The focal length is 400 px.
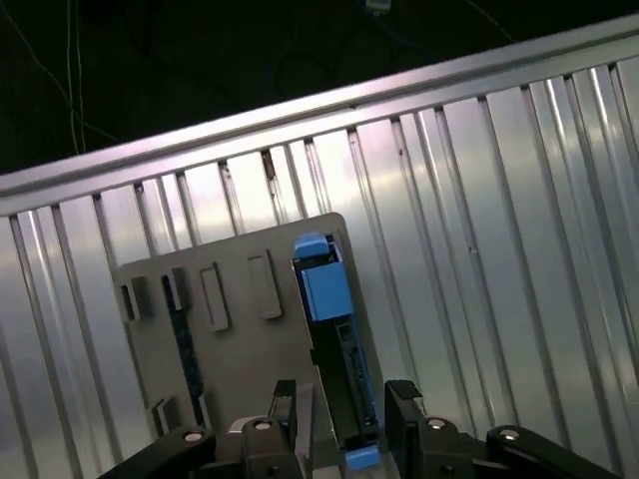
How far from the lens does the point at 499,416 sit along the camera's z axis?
35.0 centimetres

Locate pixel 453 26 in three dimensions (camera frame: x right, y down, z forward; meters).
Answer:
(0.406, -0.653, 1.169)

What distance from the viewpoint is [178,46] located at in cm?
119.8

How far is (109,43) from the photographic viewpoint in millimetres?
1207

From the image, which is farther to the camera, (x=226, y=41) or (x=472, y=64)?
(x=226, y=41)

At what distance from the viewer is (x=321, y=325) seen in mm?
198

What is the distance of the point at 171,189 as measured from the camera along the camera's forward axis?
0.356 m

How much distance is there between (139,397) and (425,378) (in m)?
0.259

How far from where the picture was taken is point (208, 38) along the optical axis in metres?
1.193

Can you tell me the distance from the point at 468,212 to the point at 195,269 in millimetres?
247

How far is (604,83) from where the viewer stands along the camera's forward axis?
0.348m

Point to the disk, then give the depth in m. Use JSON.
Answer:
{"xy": [338, 334], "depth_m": 0.198}

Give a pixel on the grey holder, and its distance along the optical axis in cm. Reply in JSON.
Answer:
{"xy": [239, 348], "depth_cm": 34.6}

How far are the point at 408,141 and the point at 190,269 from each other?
224 millimetres

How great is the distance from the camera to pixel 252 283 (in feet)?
1.129

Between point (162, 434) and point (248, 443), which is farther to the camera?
point (162, 434)

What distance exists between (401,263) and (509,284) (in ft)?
0.321

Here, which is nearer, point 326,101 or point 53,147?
point 326,101

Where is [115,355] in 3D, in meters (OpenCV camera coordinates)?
(-0.184, 0.101, 0.357)
